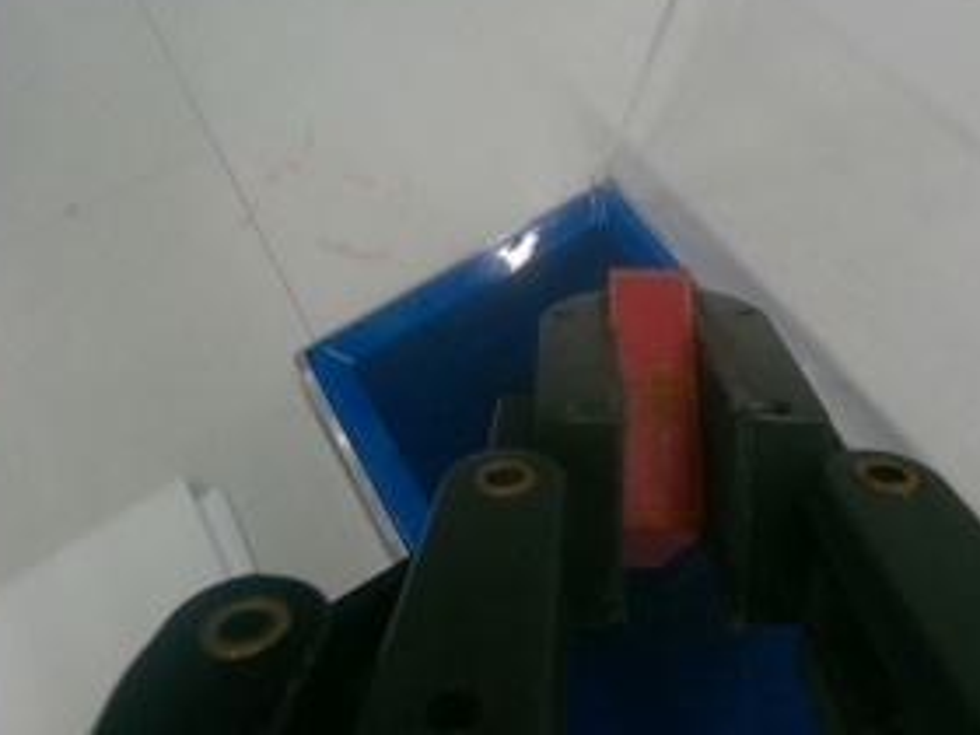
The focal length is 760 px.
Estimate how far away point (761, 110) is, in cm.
21.7
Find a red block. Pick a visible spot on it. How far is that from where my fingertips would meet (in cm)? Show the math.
Where the fingertips would meet: at (639, 358), depth ≈ 11.2 cm
Red block: at (649, 295), depth ≈ 10.5 cm
Forward = object depth - fingertip depth = 10.5 - 11.2 = -0.7 cm
Right of the fingertips ≈ 0.1 cm
Down from the fingertips ≈ -0.9 cm
Distance = √(forward² + right² + down²) = √((-0.7)² + 0.1² + (-0.9)²) = 1.1 cm
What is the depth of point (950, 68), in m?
0.221
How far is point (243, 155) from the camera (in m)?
0.219
